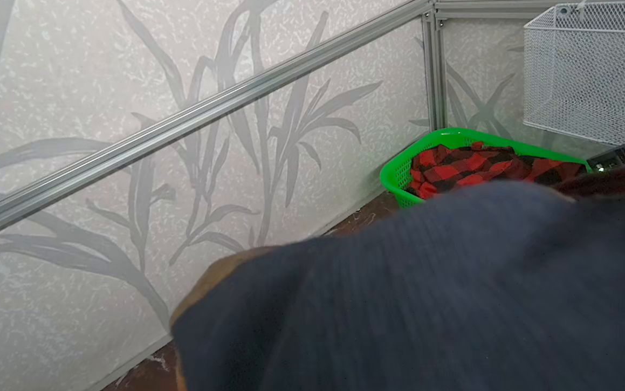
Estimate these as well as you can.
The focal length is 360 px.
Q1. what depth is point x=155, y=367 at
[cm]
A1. 71.0 cm

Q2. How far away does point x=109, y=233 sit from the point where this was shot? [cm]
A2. 63.1 cm

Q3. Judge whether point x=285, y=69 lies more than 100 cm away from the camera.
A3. No

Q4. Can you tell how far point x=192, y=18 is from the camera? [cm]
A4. 57.1 cm

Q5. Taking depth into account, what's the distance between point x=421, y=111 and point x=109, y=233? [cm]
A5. 80.4 cm

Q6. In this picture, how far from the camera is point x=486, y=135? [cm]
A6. 88.5 cm

